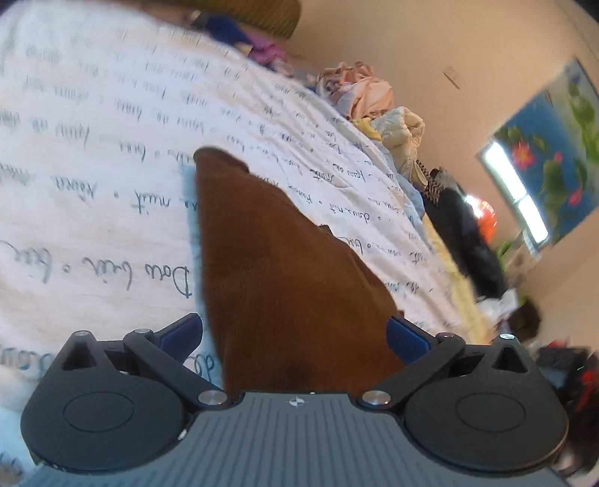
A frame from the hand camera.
**Taking the white bedspread at (94, 195) as the reference, how far behind it is pixel (337, 154) in depth?**
31.9cm.

**i need the depth for pixel (122, 280)**
13.4cm.

**Measure how much further back pixel (255, 161) is relative to the brown knitted garment at (285, 277).**
11.6cm.

**Estimate depth: pixel (445, 69).**
154.4cm.

**More than 7.9cm between the camera and pixel (89, 271)? Write 1 for yes and 0 for no.**
1

**Say the depth of pixel (257, 19).**
121.5cm.

